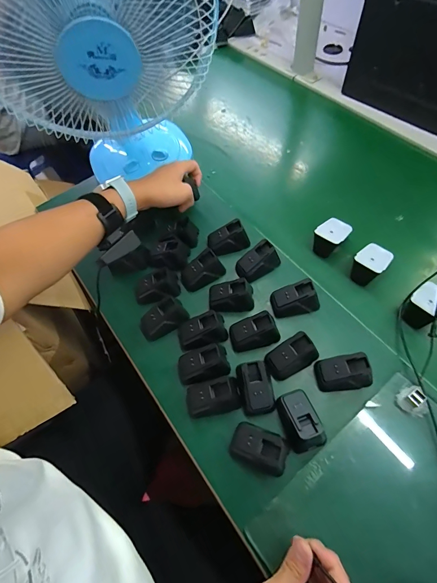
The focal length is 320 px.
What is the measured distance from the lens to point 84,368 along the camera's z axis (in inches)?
26.30

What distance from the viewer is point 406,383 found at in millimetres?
410

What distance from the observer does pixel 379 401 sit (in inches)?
16.02

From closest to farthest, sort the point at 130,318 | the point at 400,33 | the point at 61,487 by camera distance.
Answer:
the point at 61,487 < the point at 130,318 < the point at 400,33

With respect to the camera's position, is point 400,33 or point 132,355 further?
point 400,33

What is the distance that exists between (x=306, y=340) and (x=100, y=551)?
35.3 cm

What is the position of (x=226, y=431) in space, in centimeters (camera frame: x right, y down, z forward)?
(1.0, 18.1, 41.1)

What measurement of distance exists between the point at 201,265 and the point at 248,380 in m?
0.194

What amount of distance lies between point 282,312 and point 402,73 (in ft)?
1.837

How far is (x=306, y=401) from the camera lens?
0.396 m

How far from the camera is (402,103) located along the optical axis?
66.3 centimetres

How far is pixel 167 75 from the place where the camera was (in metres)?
0.572

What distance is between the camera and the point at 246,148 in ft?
2.254

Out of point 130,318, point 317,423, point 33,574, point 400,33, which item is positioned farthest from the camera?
point 400,33

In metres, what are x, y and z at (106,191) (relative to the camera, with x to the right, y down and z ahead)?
(-0.161, -0.145, 0.460)

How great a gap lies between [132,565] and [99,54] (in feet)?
2.057

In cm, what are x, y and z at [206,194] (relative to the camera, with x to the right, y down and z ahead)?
(-2.4, -19.5, 64.0)

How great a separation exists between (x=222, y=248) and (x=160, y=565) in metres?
0.445

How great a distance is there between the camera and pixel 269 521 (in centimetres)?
36.2

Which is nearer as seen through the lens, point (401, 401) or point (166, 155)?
point (401, 401)

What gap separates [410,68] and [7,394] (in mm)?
909

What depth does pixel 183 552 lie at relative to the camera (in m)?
0.401

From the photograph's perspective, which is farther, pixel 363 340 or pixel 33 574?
pixel 363 340
